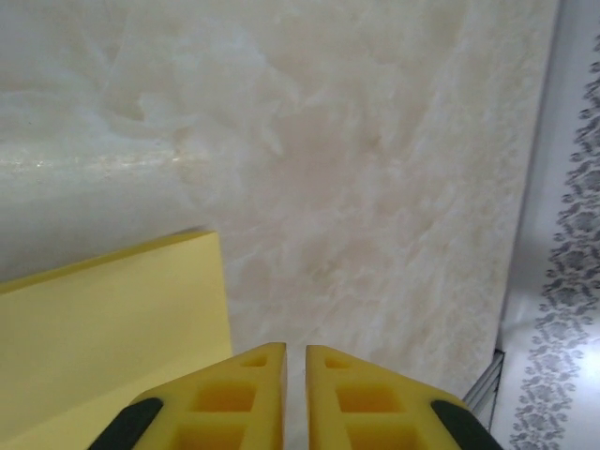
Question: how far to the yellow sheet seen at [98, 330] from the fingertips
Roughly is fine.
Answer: 8 cm

